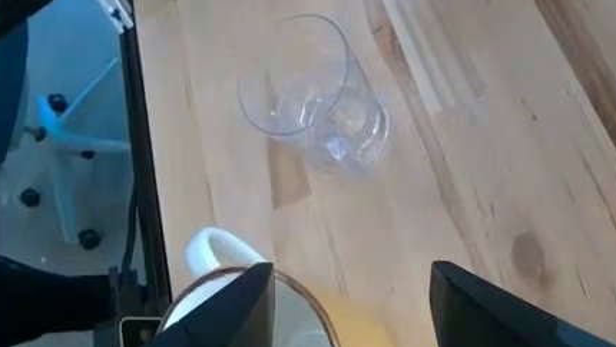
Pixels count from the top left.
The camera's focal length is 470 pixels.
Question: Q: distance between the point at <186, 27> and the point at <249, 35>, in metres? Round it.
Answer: 0.07 metres

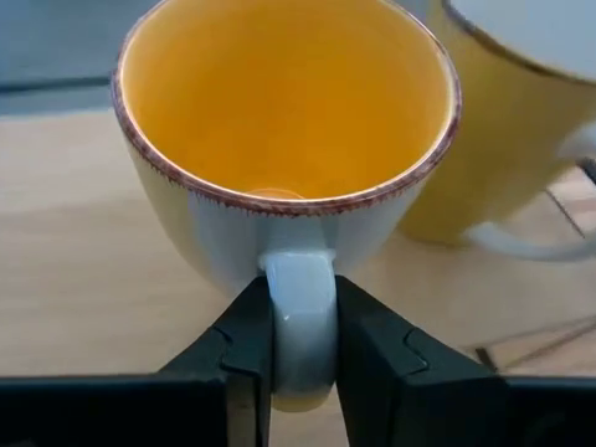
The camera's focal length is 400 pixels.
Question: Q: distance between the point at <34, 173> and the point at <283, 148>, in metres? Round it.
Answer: 0.17 metres

